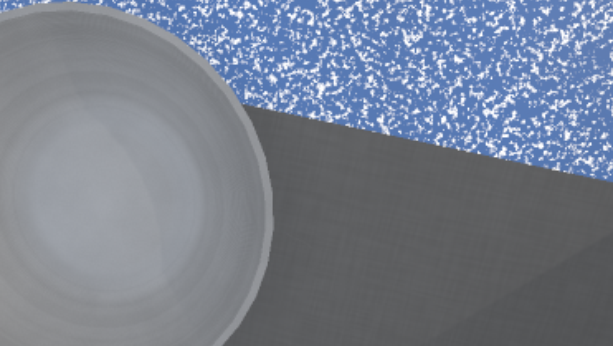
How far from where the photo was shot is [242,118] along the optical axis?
0.165 m

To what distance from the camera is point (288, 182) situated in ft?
0.681

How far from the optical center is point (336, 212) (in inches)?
8.29

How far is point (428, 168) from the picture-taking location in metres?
0.212

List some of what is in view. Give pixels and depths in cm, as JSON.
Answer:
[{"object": "bowl", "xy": [78, 201], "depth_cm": 19.6}]

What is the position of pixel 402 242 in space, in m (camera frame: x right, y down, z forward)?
(0.042, 0.032, 0.214)

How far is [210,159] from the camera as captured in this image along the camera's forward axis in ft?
0.626

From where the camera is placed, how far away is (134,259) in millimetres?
200

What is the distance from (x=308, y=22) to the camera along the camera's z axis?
0.203 m

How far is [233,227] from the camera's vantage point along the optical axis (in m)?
0.188
